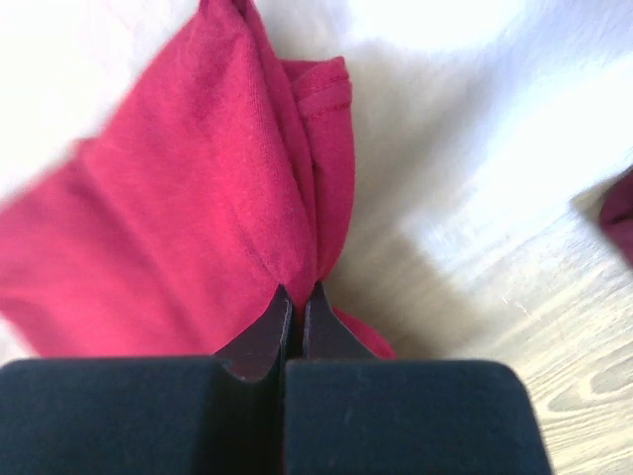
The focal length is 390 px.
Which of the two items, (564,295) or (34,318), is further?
(34,318)

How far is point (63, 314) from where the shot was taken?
0.844 feet

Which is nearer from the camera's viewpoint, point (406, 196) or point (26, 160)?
point (406, 196)

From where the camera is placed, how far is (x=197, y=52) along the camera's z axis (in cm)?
15.1

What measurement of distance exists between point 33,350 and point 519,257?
1.012 feet

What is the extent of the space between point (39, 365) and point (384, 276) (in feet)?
0.563

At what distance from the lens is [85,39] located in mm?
181

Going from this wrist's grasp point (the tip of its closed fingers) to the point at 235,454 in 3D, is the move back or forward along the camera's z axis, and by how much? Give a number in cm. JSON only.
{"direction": "back", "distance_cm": 10.0}

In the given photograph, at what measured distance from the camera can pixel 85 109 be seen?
0.641ft

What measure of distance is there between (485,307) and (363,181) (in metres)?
0.086

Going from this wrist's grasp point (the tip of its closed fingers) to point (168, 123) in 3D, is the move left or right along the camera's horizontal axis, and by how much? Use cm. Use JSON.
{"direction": "left", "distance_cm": 6.2}

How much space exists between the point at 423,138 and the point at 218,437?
0.151m

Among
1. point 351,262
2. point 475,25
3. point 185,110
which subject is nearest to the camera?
point 475,25

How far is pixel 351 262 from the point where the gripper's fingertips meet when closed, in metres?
0.053

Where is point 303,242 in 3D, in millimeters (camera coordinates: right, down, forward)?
(-6, 1, 140)

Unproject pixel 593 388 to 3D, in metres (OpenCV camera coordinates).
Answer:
(0.139, 0.076, 0.195)

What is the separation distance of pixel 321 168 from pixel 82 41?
13.5cm

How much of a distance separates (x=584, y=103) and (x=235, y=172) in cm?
13.9

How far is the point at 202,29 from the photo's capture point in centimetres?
14.6

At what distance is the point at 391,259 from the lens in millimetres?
191

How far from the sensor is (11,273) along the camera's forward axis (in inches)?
9.48

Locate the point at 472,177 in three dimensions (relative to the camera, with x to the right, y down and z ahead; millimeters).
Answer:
(66, -27, 168)

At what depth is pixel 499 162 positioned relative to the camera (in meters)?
0.163

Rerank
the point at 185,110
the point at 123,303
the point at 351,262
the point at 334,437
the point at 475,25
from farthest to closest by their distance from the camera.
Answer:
1. the point at 123,303
2. the point at 351,262
3. the point at 185,110
4. the point at 475,25
5. the point at 334,437

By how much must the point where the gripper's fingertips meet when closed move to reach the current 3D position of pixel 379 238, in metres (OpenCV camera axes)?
(0.035, -0.020, 0.039)

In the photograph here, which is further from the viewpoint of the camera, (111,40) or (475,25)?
(111,40)

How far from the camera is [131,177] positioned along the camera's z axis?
7.74 inches
